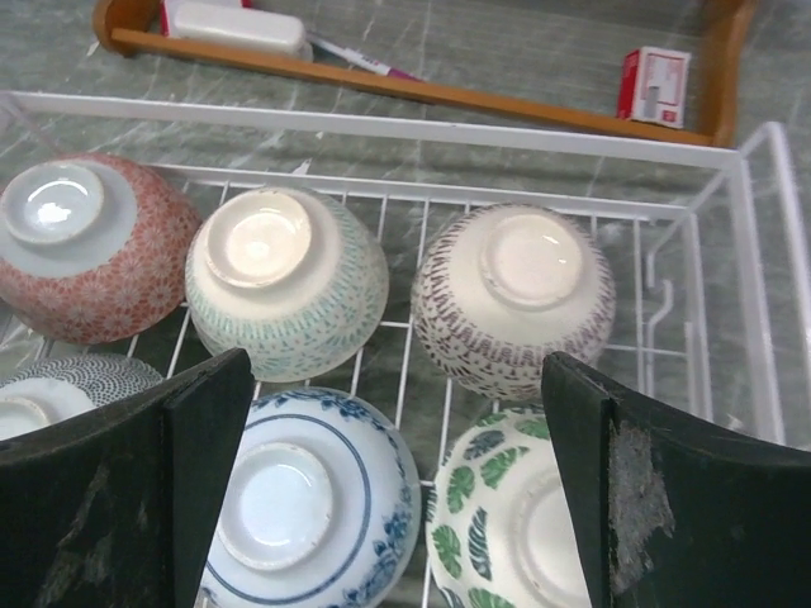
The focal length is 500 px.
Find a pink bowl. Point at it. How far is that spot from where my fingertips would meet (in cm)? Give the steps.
Where the fingertips would meet: pixel (404, 356), depth ~ 14.9 cm
Pink bowl: pixel (96, 233), depth ~ 24.9 cm
Ahead = object depth - fingertip depth = 24.9 - 14.9 = 10.0 cm
Right of the fingertips ~ -15.7 cm
Down from the fingertips ~ -5.0 cm
Total distance = sqrt(ahead**2 + right**2 + down**2) = sqrt(10.0**2 + (-15.7)**2 + (-5.0)**2) = 19.3 cm
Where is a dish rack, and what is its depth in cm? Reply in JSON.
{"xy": [707, 260], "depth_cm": 34.7}
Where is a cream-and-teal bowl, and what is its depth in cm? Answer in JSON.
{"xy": [288, 275], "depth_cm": 23.3}
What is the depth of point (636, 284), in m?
0.341
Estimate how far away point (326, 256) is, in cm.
24.1
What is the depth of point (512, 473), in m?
0.212
